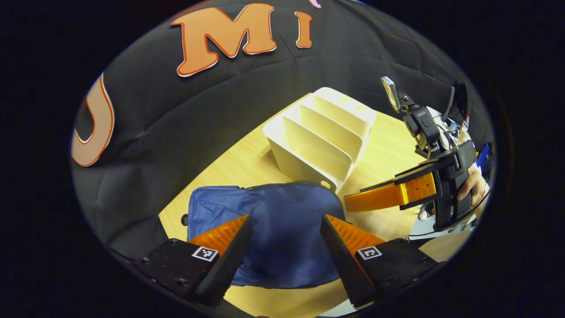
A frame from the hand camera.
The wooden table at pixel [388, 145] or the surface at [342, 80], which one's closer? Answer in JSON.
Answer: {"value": "wooden table at pixel [388, 145]"}
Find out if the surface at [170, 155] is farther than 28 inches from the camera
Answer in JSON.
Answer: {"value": false}
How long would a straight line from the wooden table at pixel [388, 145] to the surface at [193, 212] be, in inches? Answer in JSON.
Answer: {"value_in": 28.7}
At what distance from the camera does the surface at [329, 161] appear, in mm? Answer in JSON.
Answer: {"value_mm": 390}
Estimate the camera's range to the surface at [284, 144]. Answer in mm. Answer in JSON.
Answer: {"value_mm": 453}
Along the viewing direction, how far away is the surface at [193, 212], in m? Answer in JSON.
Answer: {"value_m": 0.304}
